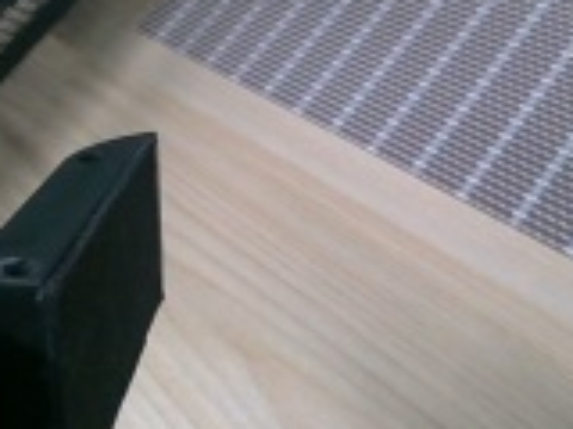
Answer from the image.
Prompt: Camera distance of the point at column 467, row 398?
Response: 13.8 centimeters

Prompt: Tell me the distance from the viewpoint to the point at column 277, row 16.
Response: 21.1 centimeters

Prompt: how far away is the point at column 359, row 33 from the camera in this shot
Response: 19.3 centimeters

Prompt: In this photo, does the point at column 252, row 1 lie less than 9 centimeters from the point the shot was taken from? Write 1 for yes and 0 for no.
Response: 0

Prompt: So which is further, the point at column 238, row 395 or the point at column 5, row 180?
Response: The point at column 5, row 180

